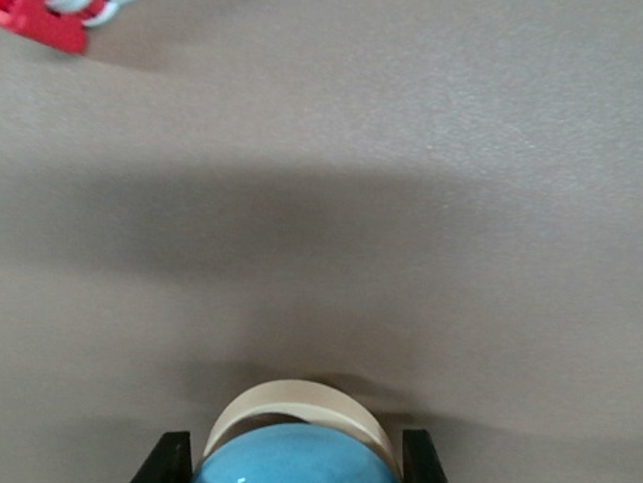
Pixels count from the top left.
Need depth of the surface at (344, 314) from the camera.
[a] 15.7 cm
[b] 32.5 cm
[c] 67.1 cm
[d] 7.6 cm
[a] 15.7 cm
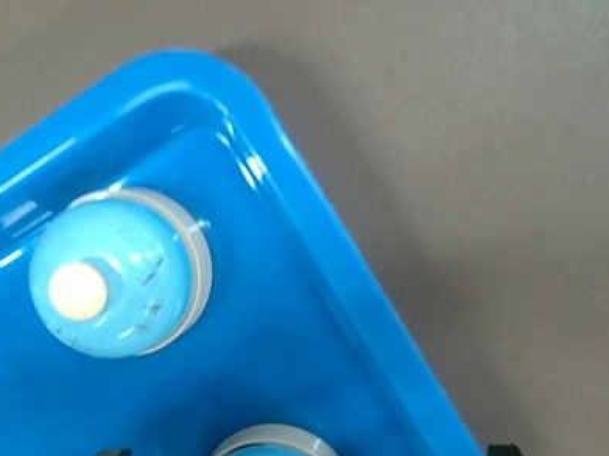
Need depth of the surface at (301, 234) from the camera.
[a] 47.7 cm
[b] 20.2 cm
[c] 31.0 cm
[b] 20.2 cm
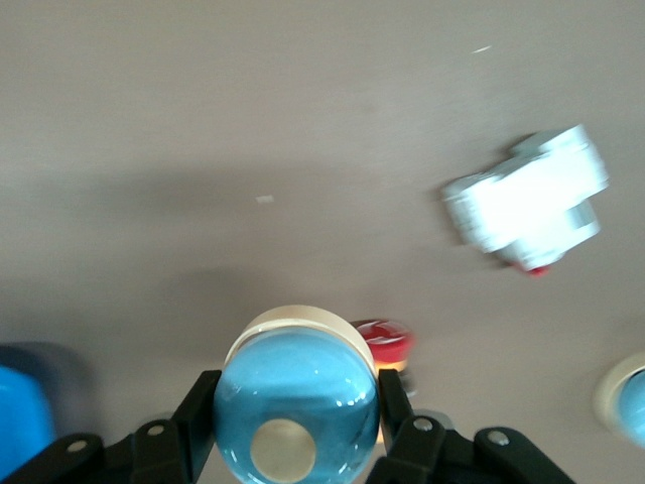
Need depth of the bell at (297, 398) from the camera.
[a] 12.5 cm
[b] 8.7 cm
[a] 12.5 cm
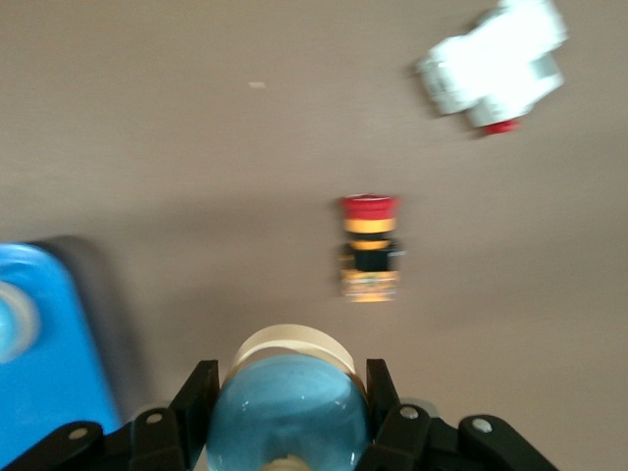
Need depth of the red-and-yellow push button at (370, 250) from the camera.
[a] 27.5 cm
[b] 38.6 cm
[a] 27.5 cm
